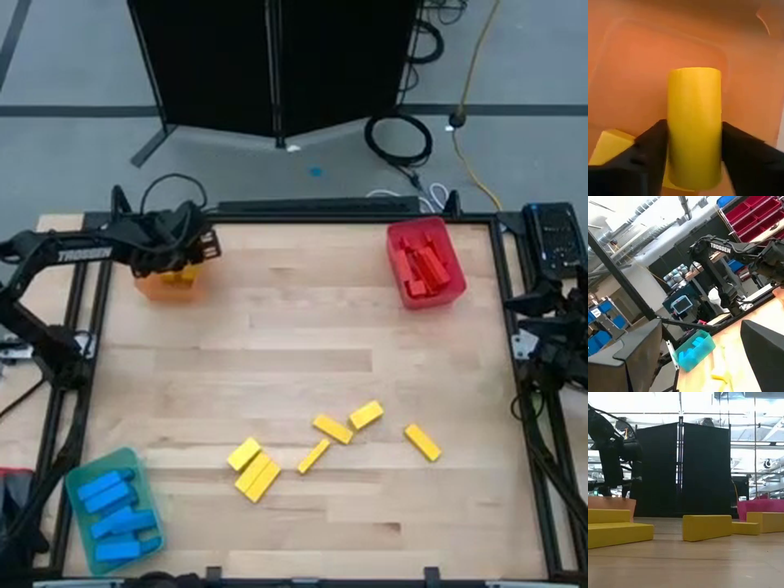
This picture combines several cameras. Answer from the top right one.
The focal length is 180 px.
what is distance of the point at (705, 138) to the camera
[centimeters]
9.0 centimeters.
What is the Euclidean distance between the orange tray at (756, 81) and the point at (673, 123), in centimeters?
10.3 centimeters.
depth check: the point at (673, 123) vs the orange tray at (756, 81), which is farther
The orange tray at (756, 81).
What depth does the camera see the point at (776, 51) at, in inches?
6.7 inches.
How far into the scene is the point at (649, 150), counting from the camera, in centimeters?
6.7 centimeters.
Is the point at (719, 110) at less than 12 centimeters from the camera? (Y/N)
Y.
